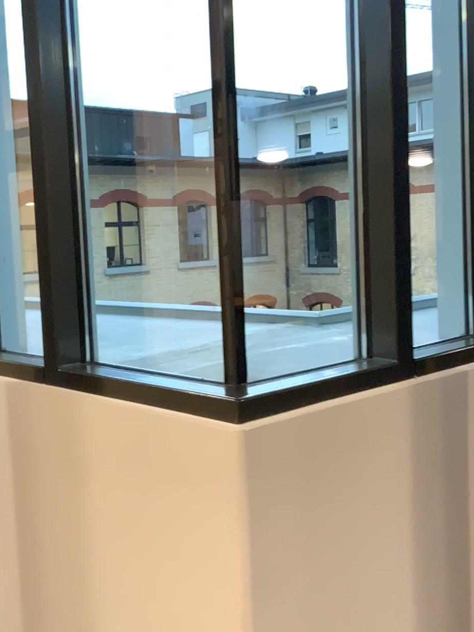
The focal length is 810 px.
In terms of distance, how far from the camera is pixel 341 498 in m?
1.94

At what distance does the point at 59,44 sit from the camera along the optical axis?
2136mm

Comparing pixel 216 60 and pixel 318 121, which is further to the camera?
pixel 318 121

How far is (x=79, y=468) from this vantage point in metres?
2.17

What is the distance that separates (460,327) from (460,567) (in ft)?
2.34

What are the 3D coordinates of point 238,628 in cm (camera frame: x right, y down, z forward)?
(0, 67, 178)

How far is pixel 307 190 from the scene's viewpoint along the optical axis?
2.19m

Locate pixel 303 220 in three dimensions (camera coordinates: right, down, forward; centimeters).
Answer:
(18, -26, 220)

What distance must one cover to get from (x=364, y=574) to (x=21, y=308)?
53.7 inches

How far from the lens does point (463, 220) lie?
8.38 ft

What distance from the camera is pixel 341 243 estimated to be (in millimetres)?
2206

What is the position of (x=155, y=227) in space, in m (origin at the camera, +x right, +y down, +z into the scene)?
(-0.24, -0.25, 2.33)

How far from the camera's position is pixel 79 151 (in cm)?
224

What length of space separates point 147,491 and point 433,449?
30.7 inches

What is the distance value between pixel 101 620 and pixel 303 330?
1053 mm

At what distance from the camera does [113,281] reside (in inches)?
91.6

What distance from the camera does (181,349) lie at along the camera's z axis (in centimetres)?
218

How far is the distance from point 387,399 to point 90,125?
1139 mm

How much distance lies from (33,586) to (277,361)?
99 centimetres
